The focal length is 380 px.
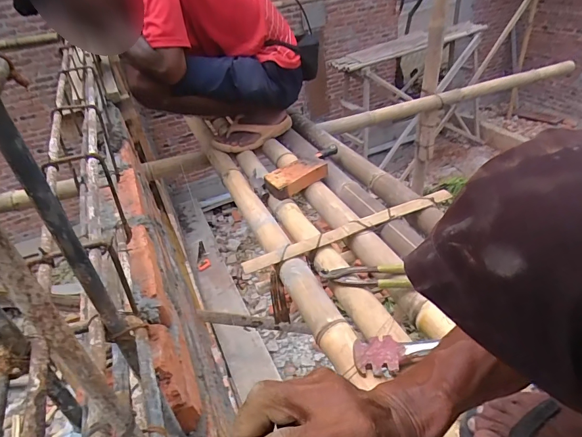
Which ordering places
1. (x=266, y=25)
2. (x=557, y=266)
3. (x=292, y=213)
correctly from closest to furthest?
(x=557, y=266) < (x=292, y=213) < (x=266, y=25)

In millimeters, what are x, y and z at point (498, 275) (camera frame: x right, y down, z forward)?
(92, 25, 169)

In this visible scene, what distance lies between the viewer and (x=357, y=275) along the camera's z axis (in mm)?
711

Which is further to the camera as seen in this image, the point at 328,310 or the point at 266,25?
the point at 266,25

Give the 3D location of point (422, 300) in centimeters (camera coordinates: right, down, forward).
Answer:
(22.3, 13.9, 65.0)

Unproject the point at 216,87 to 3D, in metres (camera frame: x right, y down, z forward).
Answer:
(-0.214, -0.378, 1.097)

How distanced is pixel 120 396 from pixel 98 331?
0.07 metres

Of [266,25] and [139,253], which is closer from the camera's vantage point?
[139,253]

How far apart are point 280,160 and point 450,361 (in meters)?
0.92

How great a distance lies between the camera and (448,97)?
178.4cm

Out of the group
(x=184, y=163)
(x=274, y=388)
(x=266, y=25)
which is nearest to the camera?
(x=274, y=388)

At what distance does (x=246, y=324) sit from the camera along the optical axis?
2.08 m

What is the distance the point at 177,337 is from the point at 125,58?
795 mm

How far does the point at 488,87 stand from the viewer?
6.139 ft

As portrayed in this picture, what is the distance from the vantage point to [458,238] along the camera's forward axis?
18.6 cm

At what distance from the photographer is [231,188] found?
1085mm

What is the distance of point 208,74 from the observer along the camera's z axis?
108.2cm

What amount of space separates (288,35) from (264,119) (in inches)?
11.31

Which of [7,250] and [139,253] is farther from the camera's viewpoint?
[139,253]

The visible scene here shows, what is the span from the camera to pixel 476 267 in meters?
0.18

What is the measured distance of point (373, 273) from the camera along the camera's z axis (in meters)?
0.71

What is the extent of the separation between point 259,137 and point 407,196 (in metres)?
0.58

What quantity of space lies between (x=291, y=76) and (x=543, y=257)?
3.797ft
